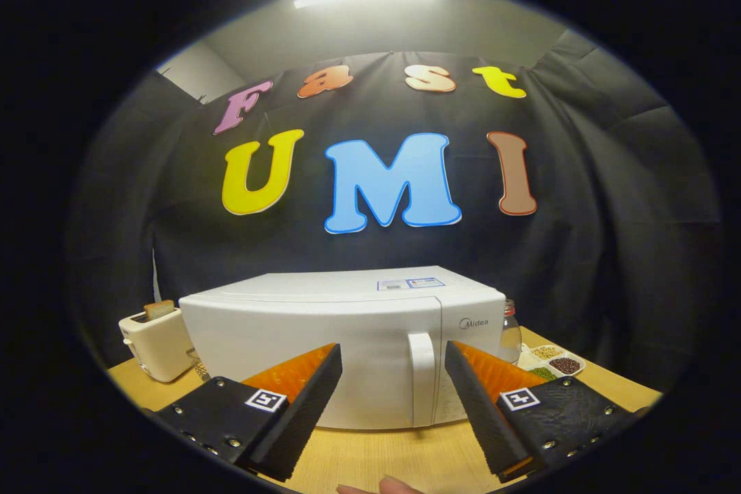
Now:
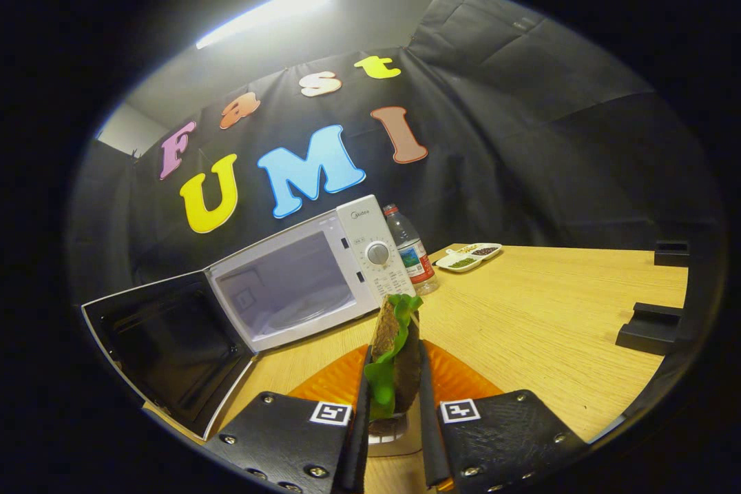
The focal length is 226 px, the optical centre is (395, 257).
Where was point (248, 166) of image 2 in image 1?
[314, 151]
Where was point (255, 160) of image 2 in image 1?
[324, 146]
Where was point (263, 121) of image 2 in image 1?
[349, 102]
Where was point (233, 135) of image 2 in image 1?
[308, 108]
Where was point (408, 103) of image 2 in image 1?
[529, 137]
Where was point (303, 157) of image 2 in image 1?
[387, 163]
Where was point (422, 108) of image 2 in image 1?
[543, 149]
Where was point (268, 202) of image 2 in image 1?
[323, 206]
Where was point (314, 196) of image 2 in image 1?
[386, 220]
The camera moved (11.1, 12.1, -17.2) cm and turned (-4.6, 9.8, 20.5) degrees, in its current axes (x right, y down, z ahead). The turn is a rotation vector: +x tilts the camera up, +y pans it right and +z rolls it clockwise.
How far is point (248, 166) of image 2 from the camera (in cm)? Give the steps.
In image 1: (314, 151)
Lens distortion: too large to triangulate
Estimated depth ≈ 63.3 cm
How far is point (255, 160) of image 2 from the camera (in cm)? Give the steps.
In image 1: (324, 146)
Lens distortion: too large to triangulate
Estimated depth ≈ 63.6 cm
